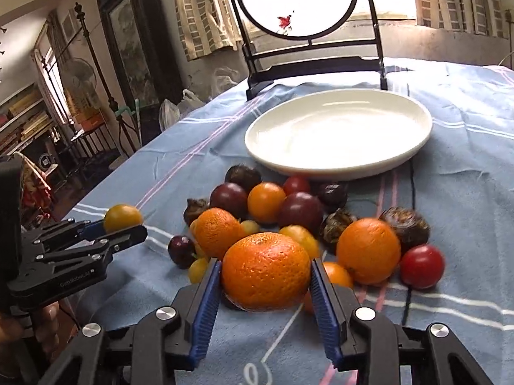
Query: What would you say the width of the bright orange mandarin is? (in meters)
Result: 0.039 meters
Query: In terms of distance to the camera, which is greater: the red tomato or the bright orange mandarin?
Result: The red tomato
